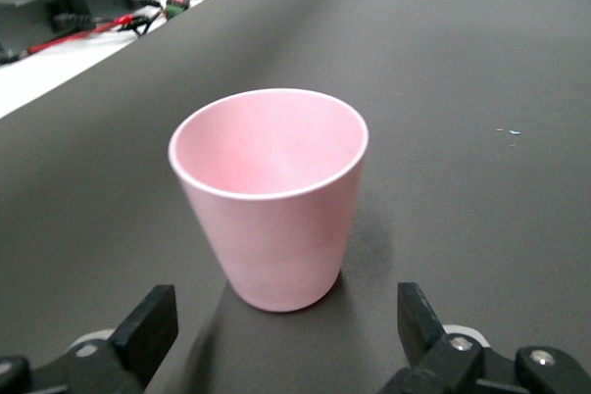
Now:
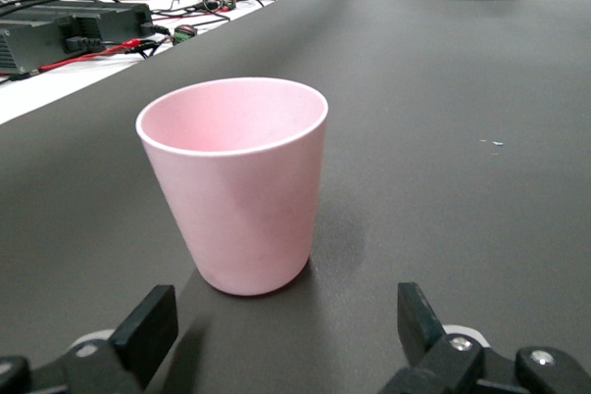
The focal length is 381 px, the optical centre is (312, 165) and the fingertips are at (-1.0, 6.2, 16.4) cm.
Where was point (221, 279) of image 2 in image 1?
[259, 300]
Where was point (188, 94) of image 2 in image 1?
[215, 111]
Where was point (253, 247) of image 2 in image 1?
[293, 273]
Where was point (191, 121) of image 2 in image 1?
[221, 141]
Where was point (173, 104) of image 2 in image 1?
[201, 125]
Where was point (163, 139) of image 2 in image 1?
[197, 170]
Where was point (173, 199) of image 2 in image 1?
[211, 231]
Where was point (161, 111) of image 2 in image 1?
[190, 135]
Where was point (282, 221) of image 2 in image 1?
[321, 248]
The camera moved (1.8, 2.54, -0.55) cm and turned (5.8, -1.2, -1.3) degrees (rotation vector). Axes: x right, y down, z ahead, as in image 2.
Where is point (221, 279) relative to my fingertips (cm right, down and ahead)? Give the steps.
Match in image 1: (259, 300)
Lens distortion: small
Corrected for the turn = (259, 300) rotated by (-5.8, 1.2, 1.3) degrees = (261, 343)
Parallax in y = 343 - 279 = 64 px
Pixels from centre = 343 - 165 = 178 px
Depth = (focal length · move down - pixels from centre · move ahead) / parallax = (381 · 2.54 - 178 · (-0.55)) / 64 = (967.74 - (-97.9)) / 64 = 1065.64 / 64 = 16.7 cm
Right of the camera = (x - centre x) · depth / focal length = (221 - 312) · 16.7 / 381 = -4.0 cm
Down from the camera = (y - centre y) · depth / focal length = (279 - 165) · 16.7 / 381 = 5.0 cm
From the fingertips = (right, down, depth) - fingertips = (-4.0, 5.0, 16.7) - (-1.0, 6.2, 16.4) = (-3.0, -1.2, 0.3) cm
Between the fingers? maybe
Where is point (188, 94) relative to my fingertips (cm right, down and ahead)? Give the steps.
Match in image 1: (215, 111)
Lens distortion: small
Corrected for the turn = (215, 111) rotated by (-5.8, 1.2, 1.3) degrees = (225, 148)
Parallax in y = 148 - 94 = 54 px
Pixels from centre = 148 - 165 = -17 px
Depth = (focal length · move down - pixels from centre · move ahead) / parallax = (381 · 2.54 - (-17) · (-0.55)) / 54 = (967.74 - 9.35) / 54 = 958.39 / 54 = 17.7 cm
Right of the camera = (x - centre x) · depth / focal length = (188 - 312) · 17.7 / 381 = -5.8 cm
Down from the camera = (y - centre y) · depth / focal length = (94 - 165) · 17.7 / 381 = -3.3 cm
From the fingertips = (right, down, depth) - fingertips = (-5.8, -3.3, 17.7) - (-1.0, 6.2, 16.4) = (-4.8, -9.5, 1.3) cm
Between the fingers? no
